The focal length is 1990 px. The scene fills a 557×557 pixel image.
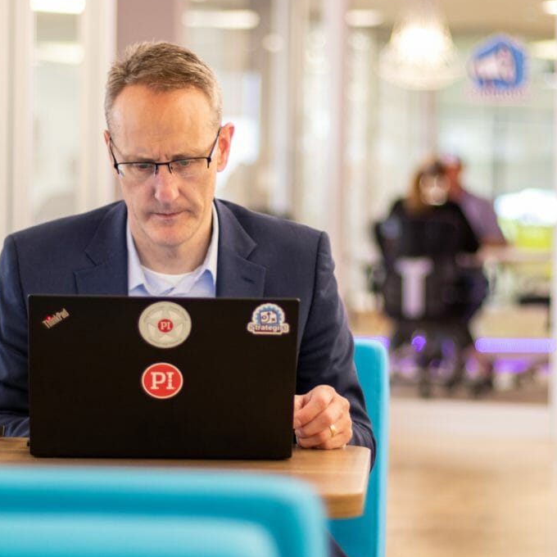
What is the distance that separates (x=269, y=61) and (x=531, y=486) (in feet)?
24.8

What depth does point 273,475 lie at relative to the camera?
2.49 meters

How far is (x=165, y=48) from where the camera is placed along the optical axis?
3.20m

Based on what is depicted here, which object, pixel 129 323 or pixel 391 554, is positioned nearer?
pixel 129 323

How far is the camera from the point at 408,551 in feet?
22.9

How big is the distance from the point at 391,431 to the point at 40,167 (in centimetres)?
534

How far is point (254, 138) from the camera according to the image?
616 inches

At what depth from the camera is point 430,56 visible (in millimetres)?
14187

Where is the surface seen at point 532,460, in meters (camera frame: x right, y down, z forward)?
(1.28, 0.92, 10.03)

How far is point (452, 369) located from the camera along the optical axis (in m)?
12.4

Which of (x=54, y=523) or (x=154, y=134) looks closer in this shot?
(x=54, y=523)

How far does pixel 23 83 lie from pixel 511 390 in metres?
6.76

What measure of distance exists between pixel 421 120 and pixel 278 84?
4.00ft

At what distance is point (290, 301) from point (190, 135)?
76cm

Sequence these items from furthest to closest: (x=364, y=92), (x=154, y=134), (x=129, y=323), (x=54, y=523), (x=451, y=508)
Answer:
(x=364, y=92) > (x=451, y=508) > (x=154, y=134) > (x=129, y=323) > (x=54, y=523)

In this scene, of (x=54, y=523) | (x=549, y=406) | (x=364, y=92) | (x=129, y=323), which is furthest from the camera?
(x=364, y=92)

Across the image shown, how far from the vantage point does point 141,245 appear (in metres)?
3.35

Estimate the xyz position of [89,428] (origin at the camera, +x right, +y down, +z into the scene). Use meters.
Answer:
(-0.24, 0.19, 2.54)

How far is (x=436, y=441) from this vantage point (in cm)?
1116

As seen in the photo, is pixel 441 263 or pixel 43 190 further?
pixel 441 263

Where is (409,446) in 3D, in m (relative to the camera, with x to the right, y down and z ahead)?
(0.71, 0.91, 10.80)

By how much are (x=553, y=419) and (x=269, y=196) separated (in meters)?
4.67

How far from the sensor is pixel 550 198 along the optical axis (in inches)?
468
